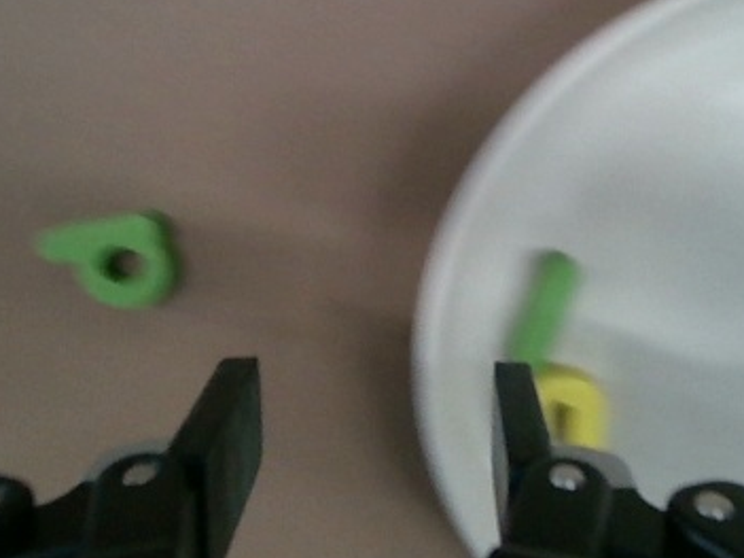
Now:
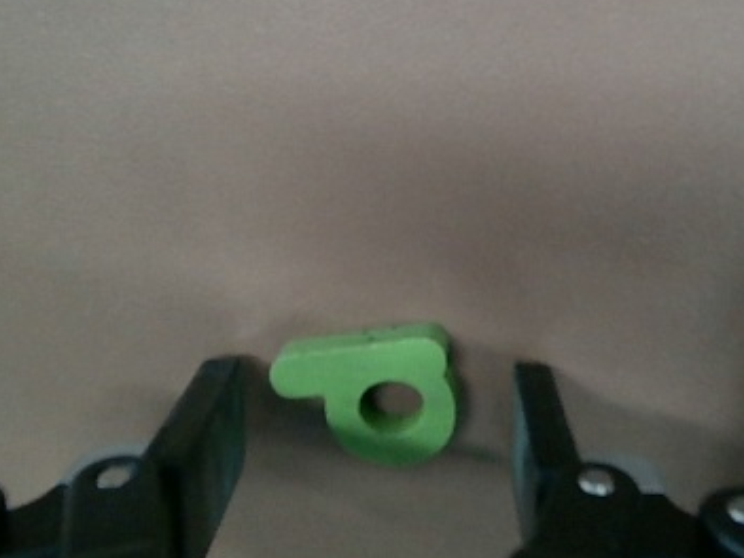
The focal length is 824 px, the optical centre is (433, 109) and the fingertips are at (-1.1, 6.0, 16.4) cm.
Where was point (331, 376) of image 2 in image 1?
[77, 245]
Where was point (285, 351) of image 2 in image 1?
[46, 230]
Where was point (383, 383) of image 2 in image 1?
[114, 249]
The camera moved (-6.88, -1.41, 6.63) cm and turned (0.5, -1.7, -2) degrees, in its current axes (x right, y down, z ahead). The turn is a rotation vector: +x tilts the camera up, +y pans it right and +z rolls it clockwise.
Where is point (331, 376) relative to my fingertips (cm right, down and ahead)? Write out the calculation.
Same point in image 1: (77, 245)
Lens distortion: small
Corrected for the turn = (77, 245) rotated by (-0.5, 1.7, 2) degrees = (101, 239)
Disparity in x = 101 − 331 = -230 px
Pixels from centre = 101 − 433 = -332 px
Depth = (focal length × move right − pixels from centre × move ahead) / disparity = (824 × (-6.88) − (-332) × 6.63) / (-230) = (-5669.12 − (-2201.16)) / (-230) = -3467.96 / (-230) = 15.1 cm
Right of the camera = (x − centre x) × depth / focal length = (331 − 433) × 15.1 / 824 = -1.9 cm
Down from the camera = (y − centre y) × depth / focal length = (376 − 109) × 15.1 / 824 = 4.9 cm
Offset = (right, down, depth) − fingertips = (-1.9, 4.9, 15.1) − (-1.1, 6.0, 16.4) = (-0.8, -1.1, -1.3) cm
Would the fingertips close on that exact spot? maybe
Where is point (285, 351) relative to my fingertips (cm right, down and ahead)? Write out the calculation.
Same point in image 1: (46, 230)
Lens distortion: small
Corrected for the turn = (46, 230) rotated by (-0.5, 1.7, 2) degrees = (71, 223)
Disparity in x = 71 − 285 = -214 px
Pixels from centre = 71 − 433 = -362 px
Depth = (focal length × move right − pixels from centre × move ahead) / disparity = (824 × (-6.88) − (-362) × 6.63) / (-214) = (-5669.12 − (-2400.06)) / (-214) = -3269.06 / (-214) = 15.3 cm
Right of the camera = (x − centre x) × depth / focal length = (285 − 433) × 15.3 / 824 = -2.7 cm
Down from the camera = (y − centre y) × depth / focal length = (351 − 109) × 15.3 / 824 = 4.5 cm
Offset = (right, down, depth) − fingertips = (-2.7, 4.5, 15.3) − (-1.1, 6.0, 16.4) = (-1.6, -1.5, -1.1) cm
Would the fingertips close on that exact spot? maybe
